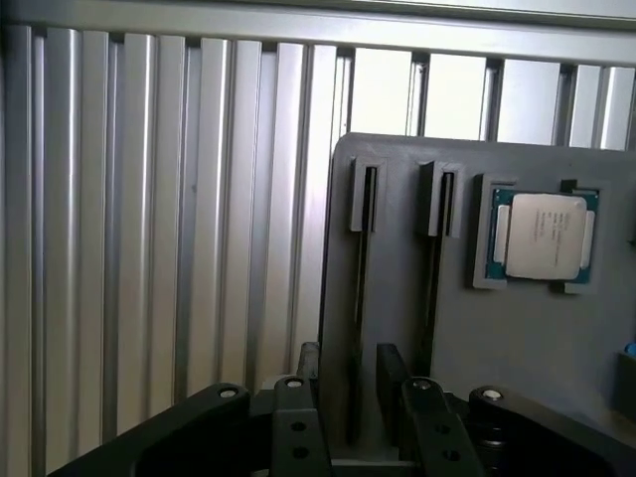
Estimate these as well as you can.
Can you tell how far point (247, 371) is from the camera? Tell me briefly.
Answer:
Relative to the camera, point (247, 371) sits at a depth of 21.8 cm.
Calculate the distance from point (278, 121) to point (60, 63). Tell me briefly.
Answer:
From point (278, 121) to point (60, 63) it is 11.9 cm.
From the camera, how far is point (82, 409)? Tell me briefly.
Answer:
The distance between the lens and point (82, 409) is 21.8 cm.
